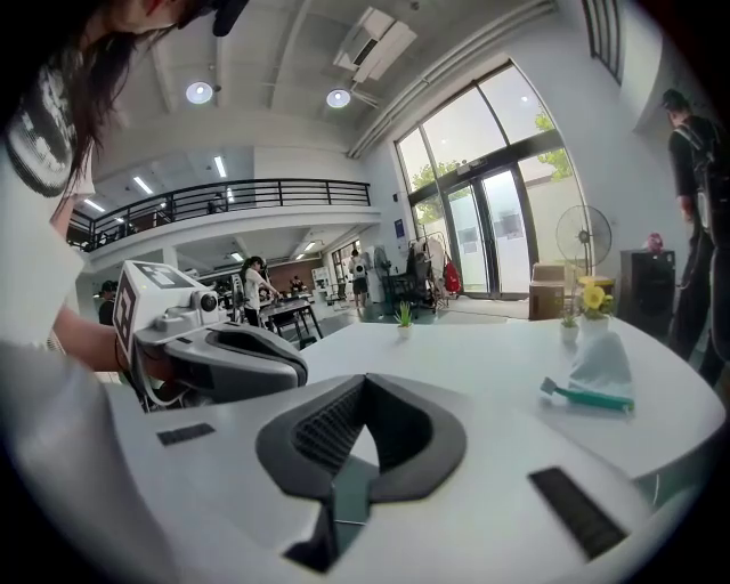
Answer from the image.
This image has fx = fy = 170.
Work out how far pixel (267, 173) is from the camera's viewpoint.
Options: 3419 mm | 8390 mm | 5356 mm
3419 mm
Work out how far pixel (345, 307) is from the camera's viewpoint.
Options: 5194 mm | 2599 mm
5194 mm
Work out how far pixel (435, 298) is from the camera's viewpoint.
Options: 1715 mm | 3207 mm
3207 mm
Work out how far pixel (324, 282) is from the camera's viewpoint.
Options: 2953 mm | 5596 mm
5596 mm
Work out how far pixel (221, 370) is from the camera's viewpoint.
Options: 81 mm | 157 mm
81 mm
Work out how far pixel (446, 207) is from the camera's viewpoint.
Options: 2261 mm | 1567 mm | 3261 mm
3261 mm
